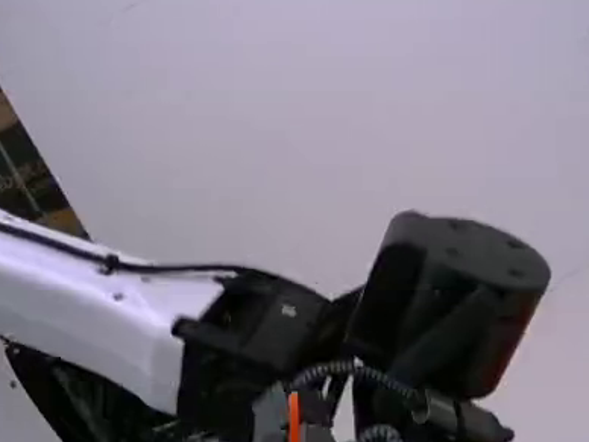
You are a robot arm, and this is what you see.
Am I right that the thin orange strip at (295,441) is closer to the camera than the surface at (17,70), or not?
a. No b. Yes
b. Yes
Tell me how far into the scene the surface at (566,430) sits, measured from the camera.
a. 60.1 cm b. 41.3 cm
a. 60.1 cm
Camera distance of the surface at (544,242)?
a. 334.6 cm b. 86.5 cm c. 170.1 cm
b. 86.5 cm
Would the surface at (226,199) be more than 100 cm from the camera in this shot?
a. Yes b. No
b. No
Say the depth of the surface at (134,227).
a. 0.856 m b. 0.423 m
a. 0.856 m
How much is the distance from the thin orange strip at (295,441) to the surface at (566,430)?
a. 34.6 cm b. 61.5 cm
b. 61.5 cm
